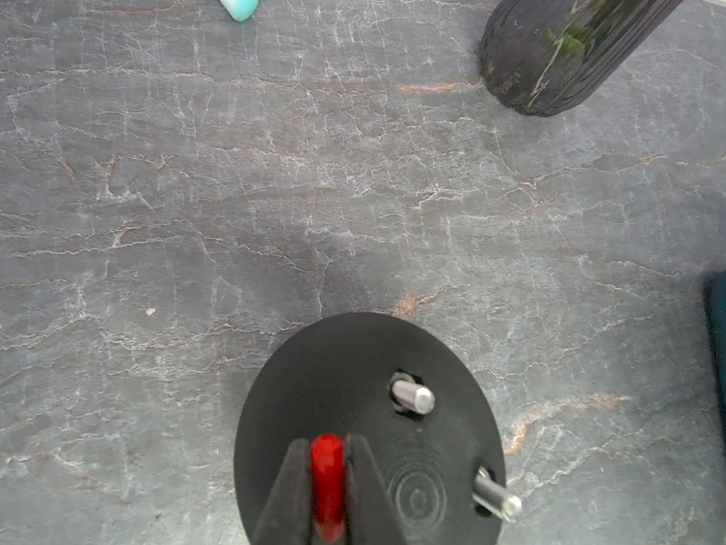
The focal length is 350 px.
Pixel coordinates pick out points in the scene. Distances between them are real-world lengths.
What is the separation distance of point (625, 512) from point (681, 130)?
0.326 meters

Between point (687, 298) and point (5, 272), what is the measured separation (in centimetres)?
50.4

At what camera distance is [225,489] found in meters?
0.198

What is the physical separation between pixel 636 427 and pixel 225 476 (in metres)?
0.295

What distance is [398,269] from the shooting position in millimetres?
257

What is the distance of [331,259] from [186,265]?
0.097 meters

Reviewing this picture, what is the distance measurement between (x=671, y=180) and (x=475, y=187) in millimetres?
201

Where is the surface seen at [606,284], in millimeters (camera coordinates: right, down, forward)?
(193, 9, 308)

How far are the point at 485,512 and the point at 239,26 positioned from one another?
32.1 cm

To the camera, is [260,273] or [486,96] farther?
[486,96]

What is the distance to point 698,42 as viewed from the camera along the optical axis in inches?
16.18

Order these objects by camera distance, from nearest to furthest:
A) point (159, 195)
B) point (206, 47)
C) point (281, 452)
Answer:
1. point (281, 452)
2. point (159, 195)
3. point (206, 47)

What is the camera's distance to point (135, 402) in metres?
0.192

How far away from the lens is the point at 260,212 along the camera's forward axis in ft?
0.773

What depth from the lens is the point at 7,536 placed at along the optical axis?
0.163 metres

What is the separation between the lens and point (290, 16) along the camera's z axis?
0.273 meters

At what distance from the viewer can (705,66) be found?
40.5 centimetres

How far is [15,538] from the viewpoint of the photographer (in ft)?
0.539

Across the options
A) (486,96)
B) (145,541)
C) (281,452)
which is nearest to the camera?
(281,452)

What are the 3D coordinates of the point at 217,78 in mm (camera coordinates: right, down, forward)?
(-109, -136, 245)

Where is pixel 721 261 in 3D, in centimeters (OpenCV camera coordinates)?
(31.2, -1.0, 34.9)

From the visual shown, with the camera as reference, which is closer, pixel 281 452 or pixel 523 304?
pixel 281 452
